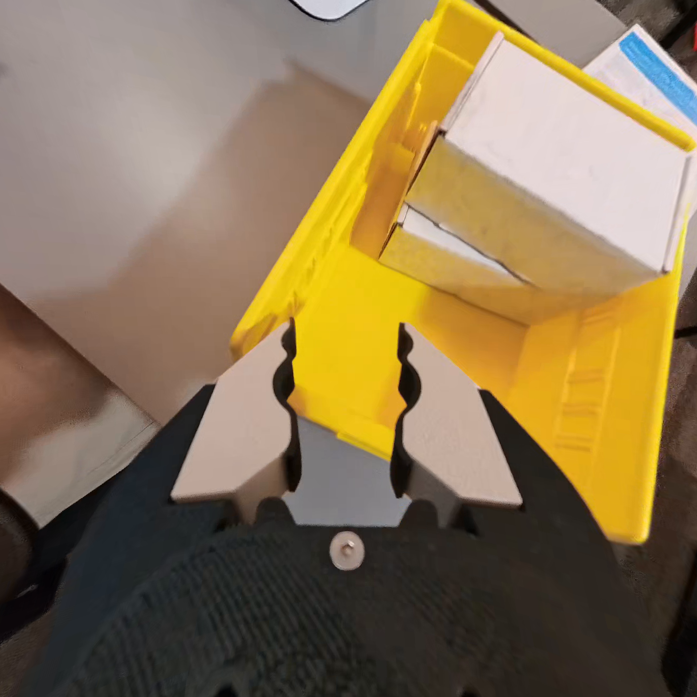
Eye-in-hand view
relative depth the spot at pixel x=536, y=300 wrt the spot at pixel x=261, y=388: 14.1 cm
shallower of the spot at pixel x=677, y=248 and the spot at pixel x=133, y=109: the spot at pixel x=677, y=248
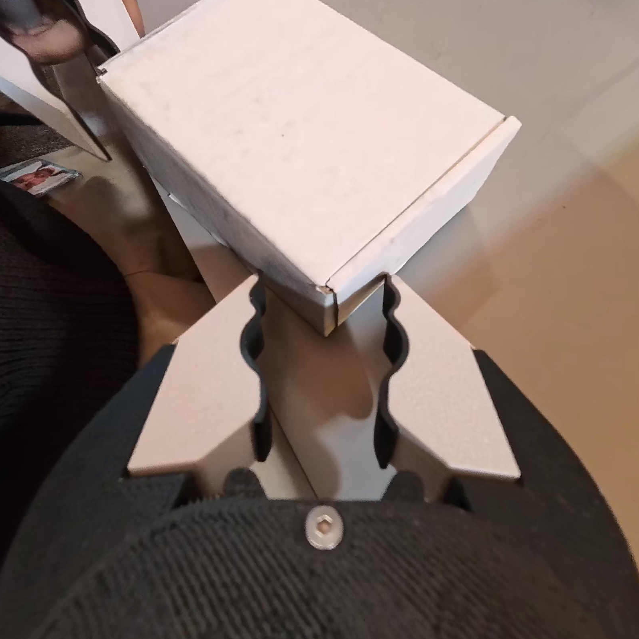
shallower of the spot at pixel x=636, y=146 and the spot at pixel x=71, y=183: the spot at pixel x=636, y=146
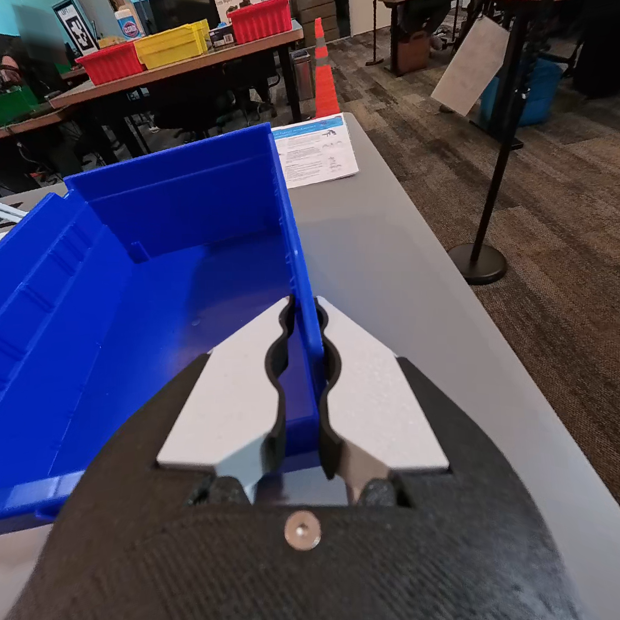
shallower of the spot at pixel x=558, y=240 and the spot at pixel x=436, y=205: the spot at pixel x=558, y=240
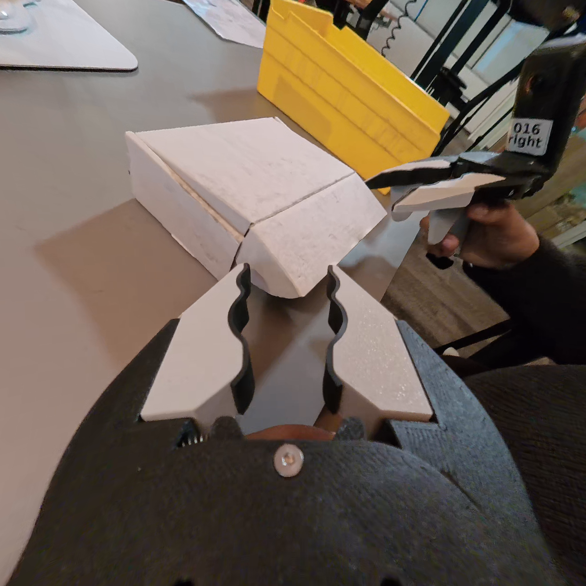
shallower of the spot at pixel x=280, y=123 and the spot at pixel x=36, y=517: the spot at pixel x=36, y=517
